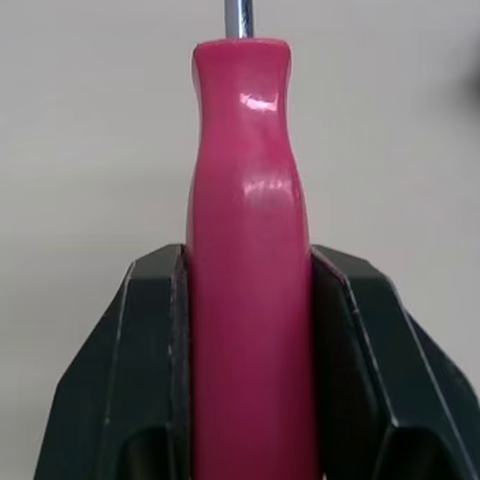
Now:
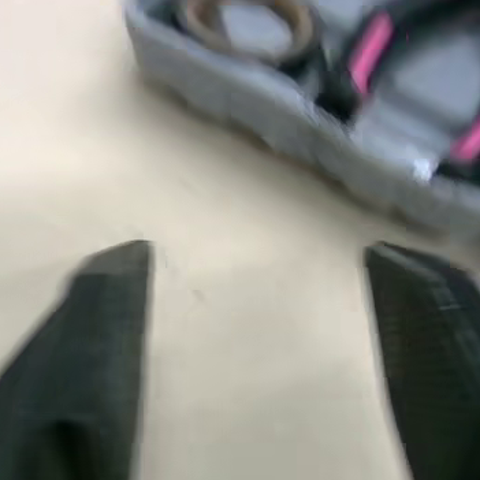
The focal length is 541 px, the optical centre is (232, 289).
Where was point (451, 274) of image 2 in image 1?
on the gripper
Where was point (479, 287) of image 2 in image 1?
on the gripper
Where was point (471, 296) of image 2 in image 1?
on the gripper
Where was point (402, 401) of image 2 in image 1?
on the gripper
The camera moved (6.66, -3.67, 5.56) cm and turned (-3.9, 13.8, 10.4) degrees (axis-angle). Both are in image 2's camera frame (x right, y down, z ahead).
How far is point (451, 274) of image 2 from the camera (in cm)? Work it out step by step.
Same point in image 1: it moves with the camera, so can't triangulate
Depth by eye: about 7.6 cm
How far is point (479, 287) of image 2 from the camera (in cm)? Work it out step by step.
Same point in image 1: it moves with the camera, so can't triangulate
Depth by eye: about 7.3 cm
